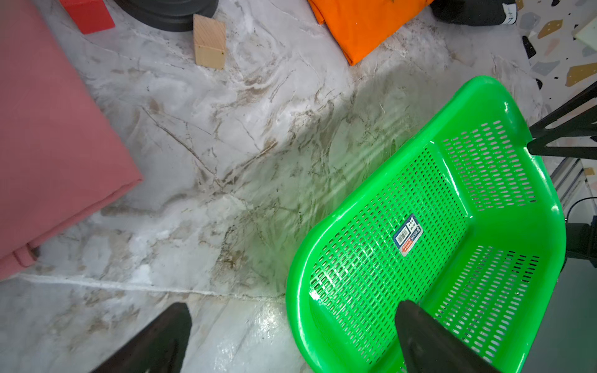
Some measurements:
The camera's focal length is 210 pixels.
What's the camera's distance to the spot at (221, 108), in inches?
about 9.1 in

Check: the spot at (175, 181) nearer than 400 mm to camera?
yes

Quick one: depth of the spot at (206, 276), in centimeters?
about 21.2 cm

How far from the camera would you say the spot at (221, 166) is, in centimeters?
about 22.6 cm

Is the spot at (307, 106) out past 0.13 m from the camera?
yes

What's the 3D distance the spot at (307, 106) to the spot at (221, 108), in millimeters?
about 106 mm

